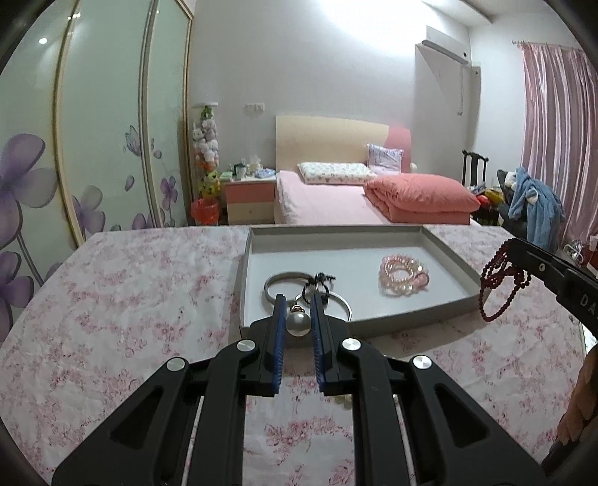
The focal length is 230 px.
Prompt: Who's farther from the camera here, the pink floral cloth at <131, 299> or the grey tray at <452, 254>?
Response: The grey tray.

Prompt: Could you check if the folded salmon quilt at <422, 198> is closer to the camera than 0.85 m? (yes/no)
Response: No.

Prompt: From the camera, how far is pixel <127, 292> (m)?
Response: 0.258 m.

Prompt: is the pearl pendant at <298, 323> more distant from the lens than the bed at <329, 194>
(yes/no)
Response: No.

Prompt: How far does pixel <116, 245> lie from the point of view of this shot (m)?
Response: 0.368 m.

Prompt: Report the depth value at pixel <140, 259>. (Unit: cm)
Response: 33.2 cm.

